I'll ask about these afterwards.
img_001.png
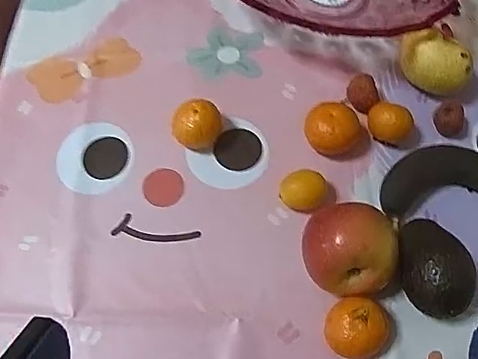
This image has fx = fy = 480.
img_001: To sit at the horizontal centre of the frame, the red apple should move left.
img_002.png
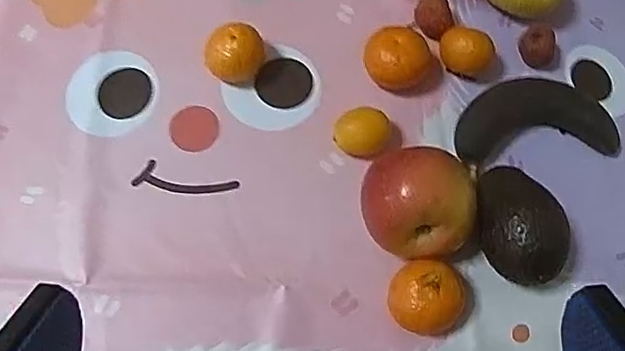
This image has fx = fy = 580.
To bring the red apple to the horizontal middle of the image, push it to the left.
